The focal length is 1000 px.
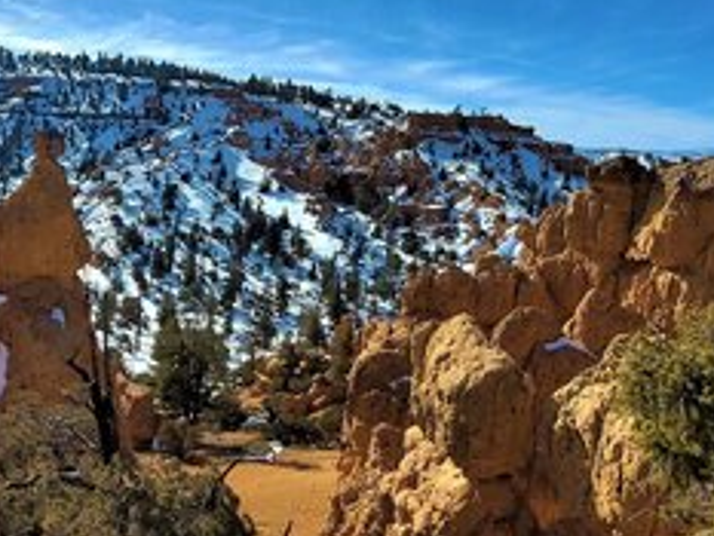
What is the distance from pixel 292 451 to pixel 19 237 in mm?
14675

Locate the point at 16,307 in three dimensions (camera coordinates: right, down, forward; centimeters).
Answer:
(-750, 99, 2140)

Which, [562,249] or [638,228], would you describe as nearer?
[638,228]

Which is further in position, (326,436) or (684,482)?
(326,436)

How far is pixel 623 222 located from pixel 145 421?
1431 centimetres

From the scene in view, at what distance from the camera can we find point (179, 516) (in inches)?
422

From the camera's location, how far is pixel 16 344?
21.0m

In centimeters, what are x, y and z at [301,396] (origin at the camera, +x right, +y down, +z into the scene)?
(-253, 500, 4108)

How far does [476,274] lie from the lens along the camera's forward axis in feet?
88.0

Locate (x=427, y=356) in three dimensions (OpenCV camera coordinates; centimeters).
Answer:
(63, 99, 1255)

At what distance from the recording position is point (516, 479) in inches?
447

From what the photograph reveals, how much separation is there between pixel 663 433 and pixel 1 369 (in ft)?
54.1

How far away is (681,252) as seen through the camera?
19.1 meters

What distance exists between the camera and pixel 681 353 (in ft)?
23.3

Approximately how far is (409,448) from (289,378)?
3348cm

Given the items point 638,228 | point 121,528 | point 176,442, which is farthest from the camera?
point 176,442

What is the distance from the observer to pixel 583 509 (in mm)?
10976

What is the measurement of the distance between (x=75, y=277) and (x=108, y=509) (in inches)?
515

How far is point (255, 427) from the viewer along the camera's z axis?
3899 centimetres

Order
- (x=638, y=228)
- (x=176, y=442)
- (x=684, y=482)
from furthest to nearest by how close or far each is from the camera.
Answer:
(x=176, y=442)
(x=638, y=228)
(x=684, y=482)

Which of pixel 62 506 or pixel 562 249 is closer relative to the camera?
pixel 62 506

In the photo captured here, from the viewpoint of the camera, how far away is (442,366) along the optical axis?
12057mm

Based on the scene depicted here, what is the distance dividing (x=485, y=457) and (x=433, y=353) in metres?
1.66
